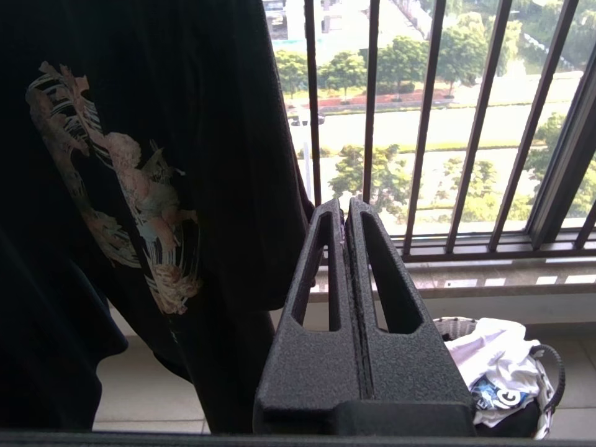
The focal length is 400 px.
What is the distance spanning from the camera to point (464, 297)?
3.843 ft

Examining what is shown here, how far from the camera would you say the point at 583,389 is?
45.87 inches

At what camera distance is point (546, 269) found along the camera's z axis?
3.848ft

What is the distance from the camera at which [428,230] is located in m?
1.193

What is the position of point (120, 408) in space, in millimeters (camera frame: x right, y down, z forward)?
(-546, 570, 1241)

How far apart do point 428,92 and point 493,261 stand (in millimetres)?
593

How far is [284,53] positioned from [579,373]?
125.4 centimetres

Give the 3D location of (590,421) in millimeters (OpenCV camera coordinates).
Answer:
(821, 556, 1102)

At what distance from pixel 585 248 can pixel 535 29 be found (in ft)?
2.224

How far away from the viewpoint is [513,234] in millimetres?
1219

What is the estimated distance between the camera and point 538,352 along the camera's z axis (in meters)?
0.877

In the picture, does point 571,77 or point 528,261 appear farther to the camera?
point 528,261

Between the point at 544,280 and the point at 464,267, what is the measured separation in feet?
0.722

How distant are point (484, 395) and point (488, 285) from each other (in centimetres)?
38.9

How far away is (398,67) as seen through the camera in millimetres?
865

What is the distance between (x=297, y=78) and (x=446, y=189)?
501mm

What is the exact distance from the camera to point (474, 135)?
0.952 m

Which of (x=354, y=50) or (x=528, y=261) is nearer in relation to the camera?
(x=354, y=50)

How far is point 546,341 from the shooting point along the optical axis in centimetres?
128.4

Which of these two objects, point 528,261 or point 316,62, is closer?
point 316,62

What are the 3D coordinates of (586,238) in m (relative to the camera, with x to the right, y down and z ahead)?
(0.830, 0.042, 1.135)
